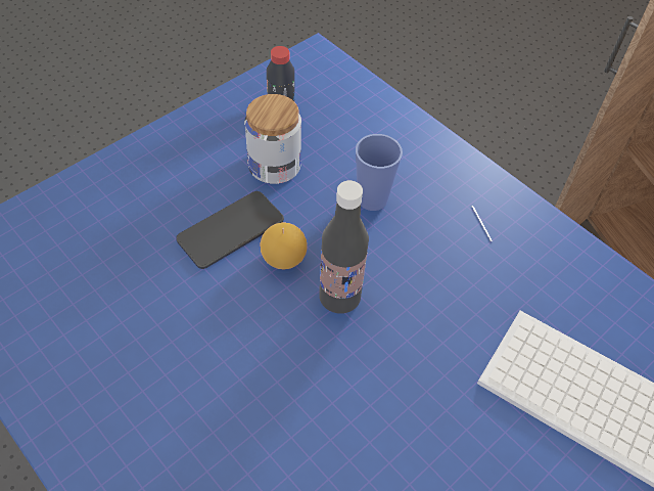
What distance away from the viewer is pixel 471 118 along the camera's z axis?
2.436 metres

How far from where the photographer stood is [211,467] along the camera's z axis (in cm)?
86.9

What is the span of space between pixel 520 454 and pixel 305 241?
1.321 feet

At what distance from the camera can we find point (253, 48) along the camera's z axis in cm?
261.2

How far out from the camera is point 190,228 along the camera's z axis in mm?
1073

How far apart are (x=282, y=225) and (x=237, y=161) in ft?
0.671

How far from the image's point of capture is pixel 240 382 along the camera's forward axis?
3.076ft

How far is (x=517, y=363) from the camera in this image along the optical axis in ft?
3.114

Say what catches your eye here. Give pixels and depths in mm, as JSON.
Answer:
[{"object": "cup", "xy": [373, 176], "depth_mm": 1041}, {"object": "bottle", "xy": [343, 252], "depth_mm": 889}, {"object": "jar", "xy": [273, 138], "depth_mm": 1057}]

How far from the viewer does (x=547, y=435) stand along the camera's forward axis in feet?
2.984

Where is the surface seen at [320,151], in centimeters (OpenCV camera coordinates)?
(-1.1, -15.6, 118.7)

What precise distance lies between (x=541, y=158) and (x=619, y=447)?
158.3 cm

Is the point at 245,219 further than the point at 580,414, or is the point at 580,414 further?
the point at 245,219

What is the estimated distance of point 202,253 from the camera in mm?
1047

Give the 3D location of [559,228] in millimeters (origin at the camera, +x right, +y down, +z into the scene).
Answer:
(361, -26, 1109)

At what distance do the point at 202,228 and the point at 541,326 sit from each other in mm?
509

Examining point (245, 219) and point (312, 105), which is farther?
point (312, 105)
